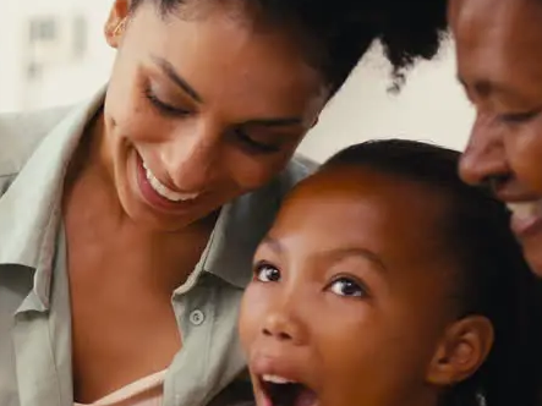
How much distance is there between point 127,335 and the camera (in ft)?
4.90

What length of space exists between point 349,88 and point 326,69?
2.28m

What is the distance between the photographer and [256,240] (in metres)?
1.50

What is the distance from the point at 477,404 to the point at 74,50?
3304 millimetres

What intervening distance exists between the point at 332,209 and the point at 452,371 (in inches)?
5.8

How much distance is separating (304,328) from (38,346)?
0.32 metres

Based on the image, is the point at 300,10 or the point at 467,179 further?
the point at 300,10

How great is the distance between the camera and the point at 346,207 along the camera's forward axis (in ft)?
4.13

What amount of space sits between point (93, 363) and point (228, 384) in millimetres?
123

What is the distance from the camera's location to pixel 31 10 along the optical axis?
183 inches

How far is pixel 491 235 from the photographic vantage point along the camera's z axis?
1279mm

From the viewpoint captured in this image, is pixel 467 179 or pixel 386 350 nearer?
pixel 467 179

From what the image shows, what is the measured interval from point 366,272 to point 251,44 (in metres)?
0.20

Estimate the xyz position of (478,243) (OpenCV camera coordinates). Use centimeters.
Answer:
(16, 3, 127)

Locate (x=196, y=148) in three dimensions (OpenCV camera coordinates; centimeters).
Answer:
(-6, -4, 129)

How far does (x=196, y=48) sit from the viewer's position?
1.28m

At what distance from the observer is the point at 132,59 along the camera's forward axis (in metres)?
1.34

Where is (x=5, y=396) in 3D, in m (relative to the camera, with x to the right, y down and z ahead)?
(-0.23, 0.17, 1.43)

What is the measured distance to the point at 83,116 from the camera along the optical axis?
5.04ft

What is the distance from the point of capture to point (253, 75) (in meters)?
1.28
